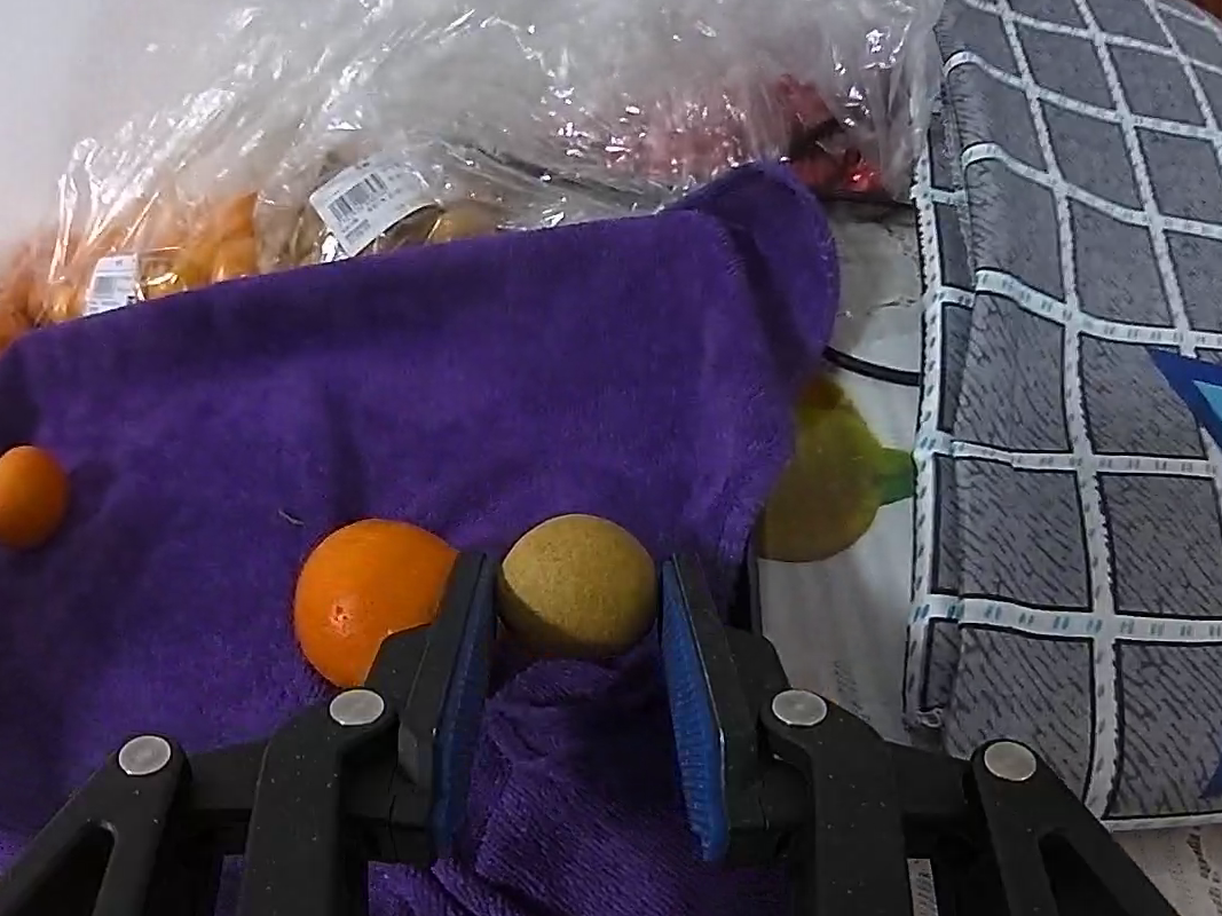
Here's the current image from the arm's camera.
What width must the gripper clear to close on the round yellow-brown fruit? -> 1.0 in
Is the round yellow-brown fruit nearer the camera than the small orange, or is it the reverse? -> The round yellow-brown fruit
